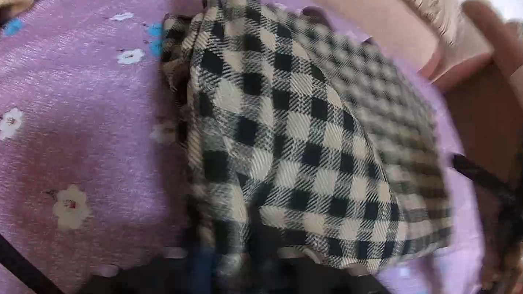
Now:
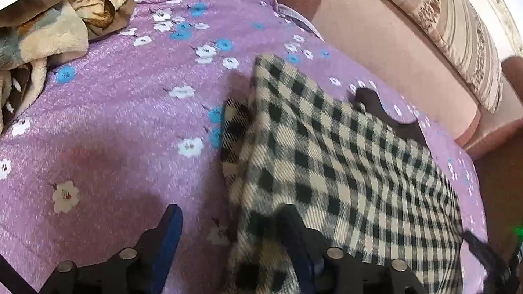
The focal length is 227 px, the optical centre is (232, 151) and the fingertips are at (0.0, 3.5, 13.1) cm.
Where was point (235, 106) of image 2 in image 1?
[174, 17]
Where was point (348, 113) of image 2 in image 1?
[301, 23]
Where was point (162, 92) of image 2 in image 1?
[102, 19]
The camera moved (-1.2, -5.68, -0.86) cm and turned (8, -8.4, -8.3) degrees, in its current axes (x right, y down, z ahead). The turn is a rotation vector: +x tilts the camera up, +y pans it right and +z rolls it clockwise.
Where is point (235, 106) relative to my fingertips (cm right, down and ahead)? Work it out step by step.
Match in image 1: (174, 17)
Lens distortion: too large to triangulate
Estimated depth ≈ 20.5 cm
Right of the camera = (x - centre x) × depth / focal length = (235 - 232) × 20.5 / 227 = 0.3 cm
Down from the camera = (y - centre y) × depth / focal length = (106 - 151) × 20.5 / 227 = -4.1 cm
From the fingertips = (right, down, depth) - fingertips = (0.3, -4.1, 20.5) - (0.0, 3.5, 13.1) = (0.3, -7.6, 7.4) cm
Between the fingers? no
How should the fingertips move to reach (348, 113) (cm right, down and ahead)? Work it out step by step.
Match in image 1: (301, 23)
Lens distortion: too large to triangulate
Estimated depth ≈ 21.0 cm
Right of the camera ≈ 12.0 cm
Down from the camera ≈ -4.0 cm
From the fingertips = (right, down, depth) - fingertips = (12.0, -4.0, 21.0) - (0.0, 3.5, 13.1) = (12.0, -7.5, 7.9) cm
Between the fingers? no
